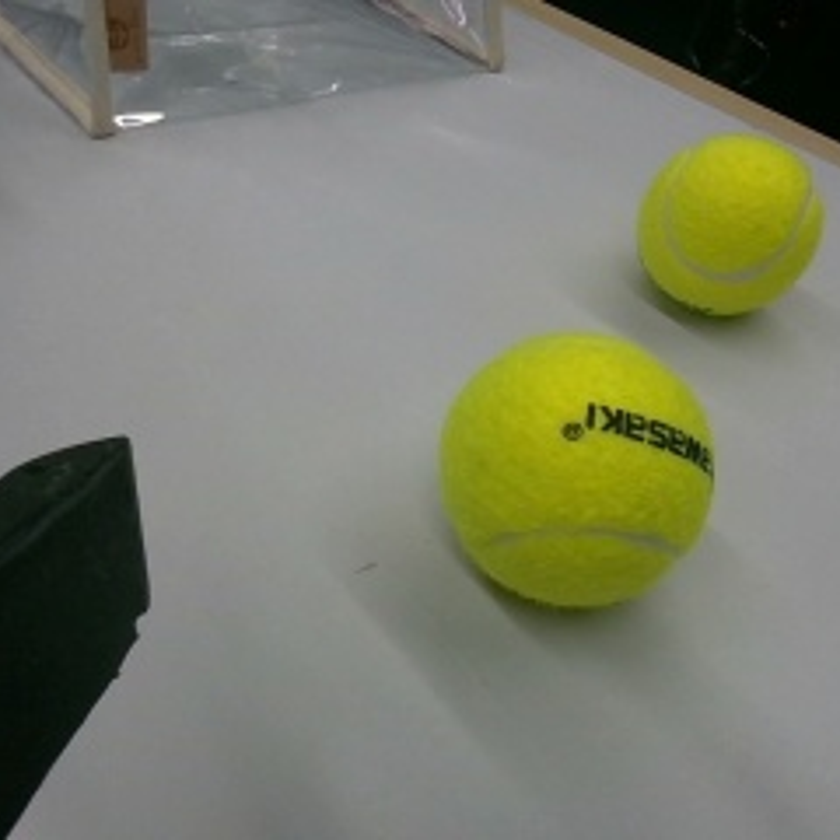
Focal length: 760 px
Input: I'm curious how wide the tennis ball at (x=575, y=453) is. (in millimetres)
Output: Roughly 61 mm.
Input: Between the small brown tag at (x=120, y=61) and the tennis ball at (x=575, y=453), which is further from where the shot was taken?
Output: The small brown tag.
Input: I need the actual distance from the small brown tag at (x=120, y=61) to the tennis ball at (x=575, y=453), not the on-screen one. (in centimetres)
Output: Roughly 29.0 cm.
